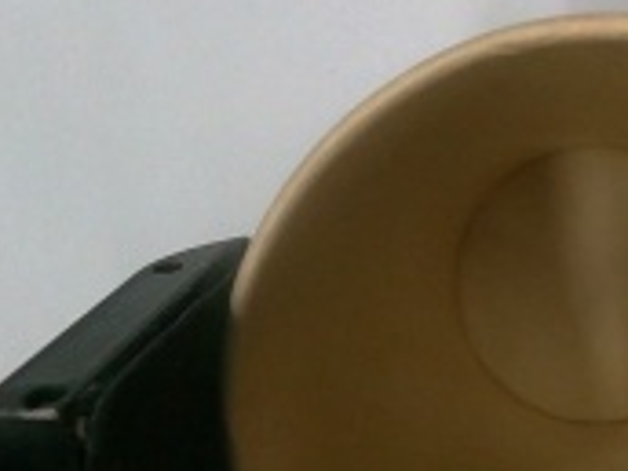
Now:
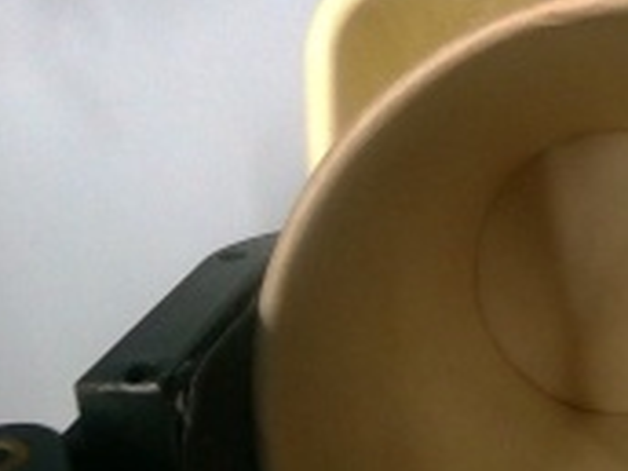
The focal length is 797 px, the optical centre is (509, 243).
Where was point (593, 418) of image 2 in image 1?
moved
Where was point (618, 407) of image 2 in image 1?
moved
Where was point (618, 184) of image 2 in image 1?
moved
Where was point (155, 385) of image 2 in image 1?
on the gripper
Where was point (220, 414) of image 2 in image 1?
on the gripper
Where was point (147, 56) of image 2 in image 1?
out of view
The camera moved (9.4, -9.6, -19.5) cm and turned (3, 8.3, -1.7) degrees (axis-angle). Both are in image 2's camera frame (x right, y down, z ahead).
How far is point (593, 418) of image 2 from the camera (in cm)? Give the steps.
In image 1: it moved, so can't triangulate
Estimated depth ~ 14.6 cm
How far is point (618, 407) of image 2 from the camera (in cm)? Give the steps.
In image 1: it moved, so can't triangulate
Estimated depth ~ 14.8 cm
